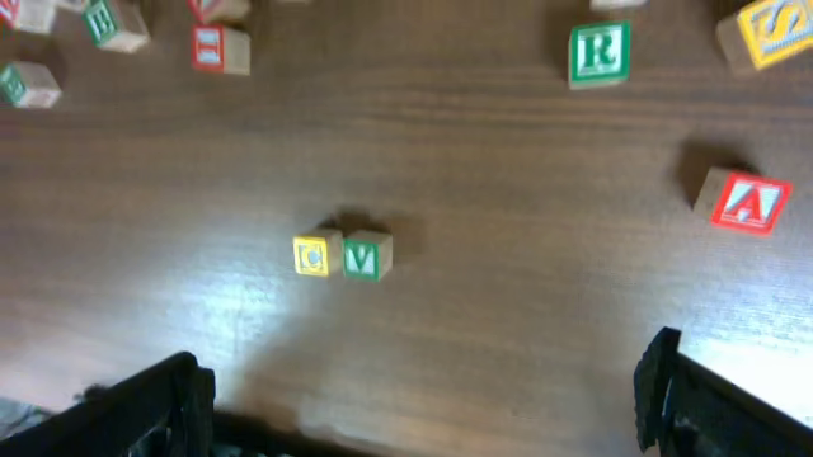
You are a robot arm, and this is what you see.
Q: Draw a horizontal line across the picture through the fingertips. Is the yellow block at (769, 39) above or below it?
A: Above.
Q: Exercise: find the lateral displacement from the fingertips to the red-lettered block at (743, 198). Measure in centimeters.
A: 19.0 cm to the right.
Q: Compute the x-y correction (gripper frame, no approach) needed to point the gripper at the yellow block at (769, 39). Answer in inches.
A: 7.3 in to the right, 2.8 in up.
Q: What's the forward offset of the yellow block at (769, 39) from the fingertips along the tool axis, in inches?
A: Roughly 6.2 in.
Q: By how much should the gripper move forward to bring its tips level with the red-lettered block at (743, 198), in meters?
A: Roughly 0.144 m.
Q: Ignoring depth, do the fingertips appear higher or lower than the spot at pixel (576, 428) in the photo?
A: Higher.
